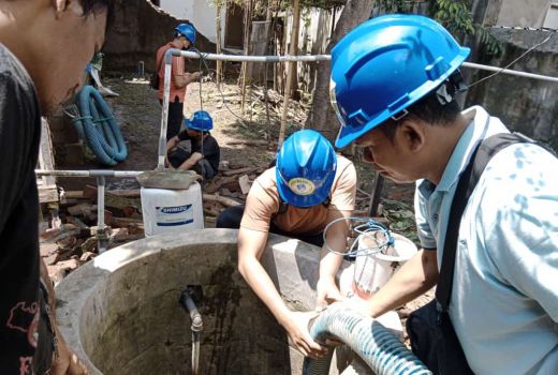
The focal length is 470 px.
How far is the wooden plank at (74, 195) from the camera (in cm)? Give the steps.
Edge pixels: (63, 194), (83, 194)
Real size ≈ 22.9 cm
Size in the image = 83 - 63 = 20 px
Distance = focal length · real size / size in the image = 470 · 22.9 / 20 = 538.1 cm
